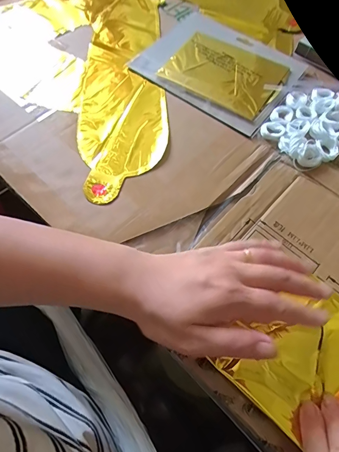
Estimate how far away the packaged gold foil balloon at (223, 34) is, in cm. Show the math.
Edge pixels: (161, 37), (278, 104)
Real size ≈ 18.7 cm
Size in the image = sqrt((278 - 161)^2 + (104 - 37)^2) = 135 px
Focal length ≈ 330 px
Distance from the camera = focal length * real size / size in the image = 330 * 18.7 / 135 = 45.7 cm
